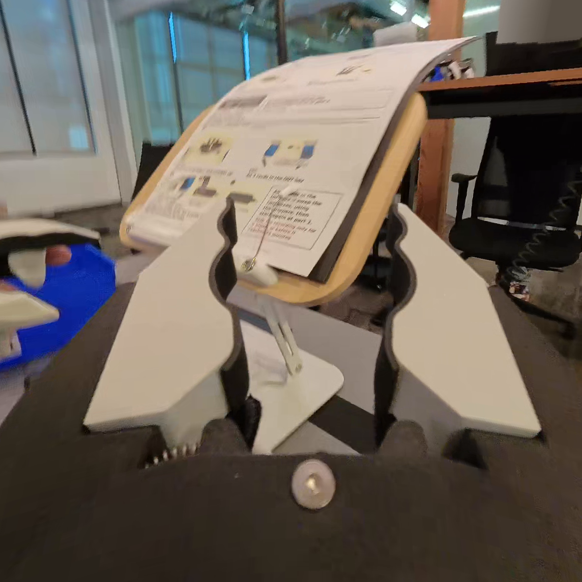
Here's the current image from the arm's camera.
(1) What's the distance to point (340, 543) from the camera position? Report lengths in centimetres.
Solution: 4.9 centimeters
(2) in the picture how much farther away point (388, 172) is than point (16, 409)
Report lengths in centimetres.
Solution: 20.8 centimeters
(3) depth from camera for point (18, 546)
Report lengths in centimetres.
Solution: 5.5 centimeters
